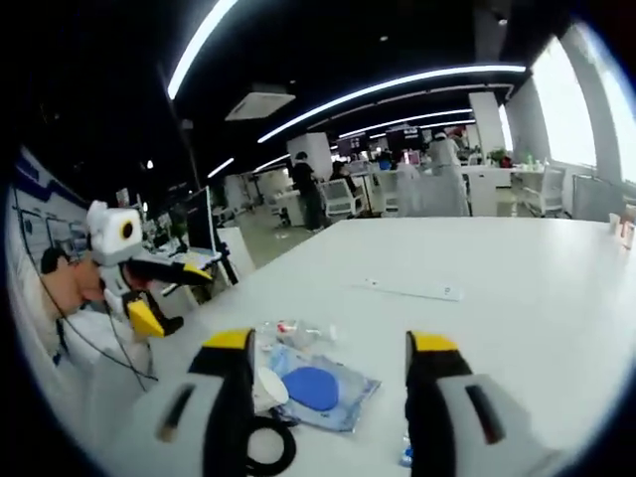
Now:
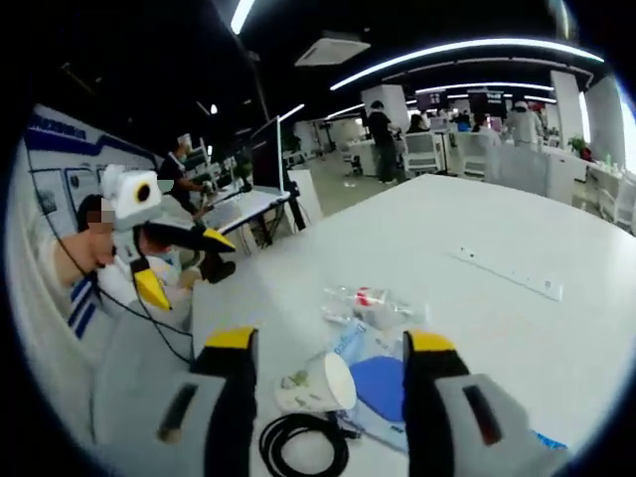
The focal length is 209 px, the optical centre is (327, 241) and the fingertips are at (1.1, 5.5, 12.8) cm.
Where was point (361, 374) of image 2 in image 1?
[291, 381]
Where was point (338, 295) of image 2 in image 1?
[266, 330]
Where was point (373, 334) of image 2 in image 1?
[293, 352]
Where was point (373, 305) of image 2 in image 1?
[289, 331]
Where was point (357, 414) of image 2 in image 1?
[293, 410]
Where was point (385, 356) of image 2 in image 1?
[306, 366]
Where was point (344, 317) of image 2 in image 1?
[272, 344]
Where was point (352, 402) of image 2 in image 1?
[286, 400]
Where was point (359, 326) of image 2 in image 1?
[282, 348]
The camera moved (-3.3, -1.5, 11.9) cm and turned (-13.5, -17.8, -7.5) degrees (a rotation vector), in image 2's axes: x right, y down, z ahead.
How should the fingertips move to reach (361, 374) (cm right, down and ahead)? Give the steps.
Match in image 1: (291, 381)
Lens distortion: too large to triangulate
Depth by eye: about 23.3 cm
Right of the camera: about 4.4 cm
Down from the camera: about 17.6 cm
Offset = (right, down, depth) - fingertips = (4.4, 17.6, 23.3) - (1.1, 5.5, 12.8) = (3.3, 12.1, 10.5) cm
Is that point where the fingertips would close? no
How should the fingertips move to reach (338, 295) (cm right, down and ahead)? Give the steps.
Match in image 1: (266, 330)
Lens distortion: too large to triangulate
Depth by eye: about 32.5 cm
Right of the camera: about 1.7 cm
Down from the camera: about 8.7 cm
Offset = (right, down, depth) - fingertips = (1.7, 8.7, 32.5) - (1.1, 5.5, 12.8) = (0.6, 3.2, 19.7) cm
Is that point where the fingertips would close? no
